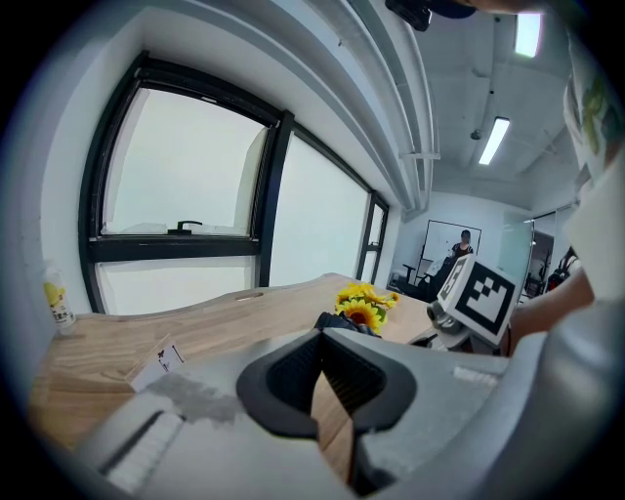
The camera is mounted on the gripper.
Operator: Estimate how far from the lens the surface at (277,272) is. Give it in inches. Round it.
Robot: 41 in
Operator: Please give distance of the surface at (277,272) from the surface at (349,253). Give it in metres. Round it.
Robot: 1.09 m
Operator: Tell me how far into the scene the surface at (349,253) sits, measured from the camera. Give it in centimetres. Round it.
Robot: 187 cm
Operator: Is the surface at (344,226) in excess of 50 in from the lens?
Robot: Yes
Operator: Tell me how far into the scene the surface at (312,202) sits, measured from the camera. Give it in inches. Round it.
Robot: 47 in
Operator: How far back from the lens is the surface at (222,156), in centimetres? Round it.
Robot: 62 cm
